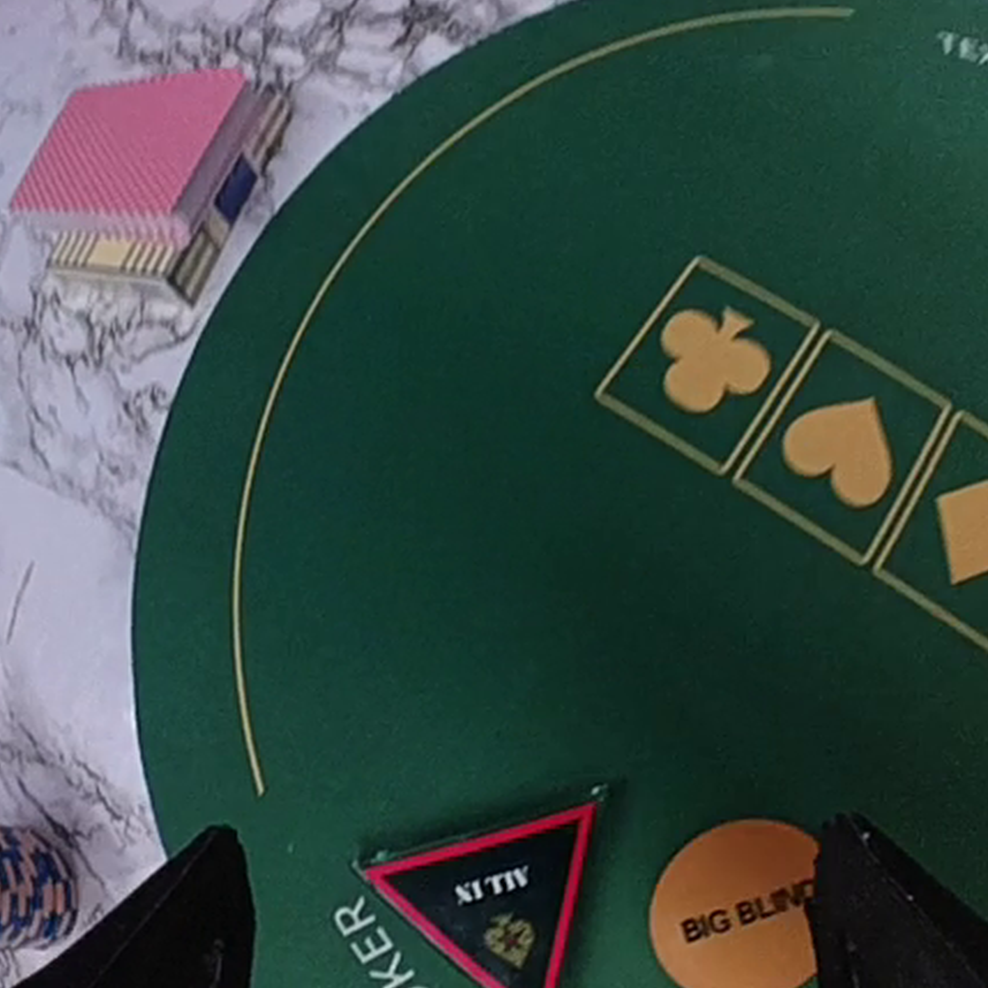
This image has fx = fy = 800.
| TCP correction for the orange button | right 4.8 cm and down 8.5 cm |
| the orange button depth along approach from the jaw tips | 4.4 cm |
